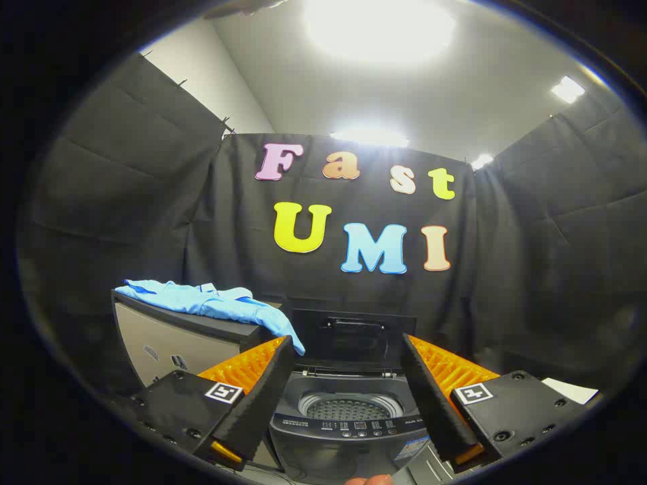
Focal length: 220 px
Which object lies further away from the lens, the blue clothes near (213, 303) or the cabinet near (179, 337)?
the blue clothes
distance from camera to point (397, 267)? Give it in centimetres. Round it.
113 cm
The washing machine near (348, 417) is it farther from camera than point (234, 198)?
no
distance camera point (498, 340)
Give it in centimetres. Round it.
71 cm
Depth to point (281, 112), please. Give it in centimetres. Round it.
255 cm
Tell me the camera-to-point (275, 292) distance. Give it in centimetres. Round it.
111 cm
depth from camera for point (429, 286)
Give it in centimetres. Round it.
109 cm
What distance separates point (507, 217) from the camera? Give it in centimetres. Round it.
88 cm
